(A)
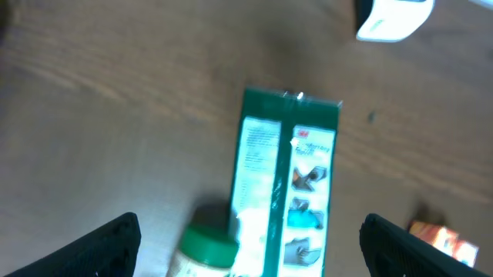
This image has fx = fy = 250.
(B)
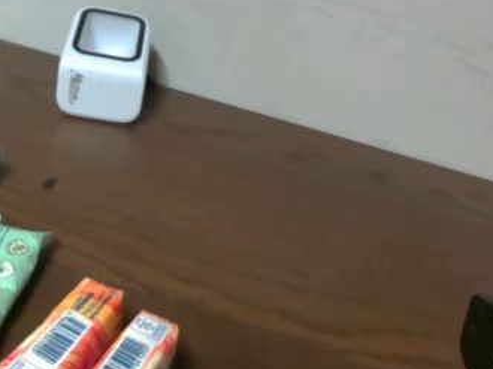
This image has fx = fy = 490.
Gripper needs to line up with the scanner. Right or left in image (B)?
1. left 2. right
1
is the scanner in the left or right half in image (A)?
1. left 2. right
2
